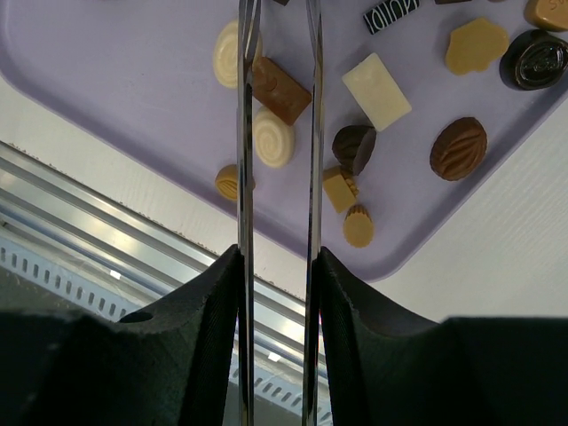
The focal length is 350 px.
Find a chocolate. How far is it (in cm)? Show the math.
Pixel: (535, 59)
Edges: (534, 30), (534, 89)
Size in the image = 89 − 30 = 59 px
True size ≈ 2.7 cm
Depth = focal length × true size ÷ size in the image = 350 × 2.7 ÷ 59 = 16.0 cm
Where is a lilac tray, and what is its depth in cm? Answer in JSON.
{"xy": [121, 67], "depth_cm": 21.6}
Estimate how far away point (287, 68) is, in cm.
19.8
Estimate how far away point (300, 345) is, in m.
0.303
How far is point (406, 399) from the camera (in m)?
0.047
